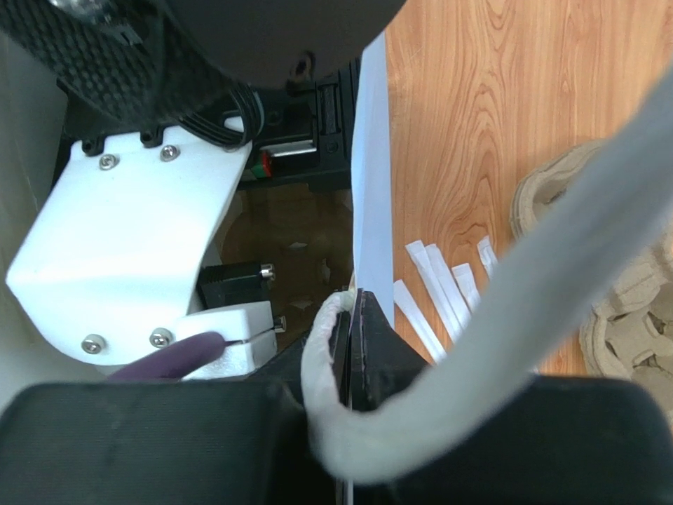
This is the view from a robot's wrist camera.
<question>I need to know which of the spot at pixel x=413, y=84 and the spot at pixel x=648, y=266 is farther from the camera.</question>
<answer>The spot at pixel x=413, y=84.</answer>
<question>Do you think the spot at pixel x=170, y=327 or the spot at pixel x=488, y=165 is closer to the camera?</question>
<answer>The spot at pixel x=170, y=327.</answer>
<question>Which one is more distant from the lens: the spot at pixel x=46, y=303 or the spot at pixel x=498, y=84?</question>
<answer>The spot at pixel x=498, y=84.</answer>
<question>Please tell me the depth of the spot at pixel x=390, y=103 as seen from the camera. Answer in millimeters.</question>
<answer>Approximately 371 millimeters.</answer>
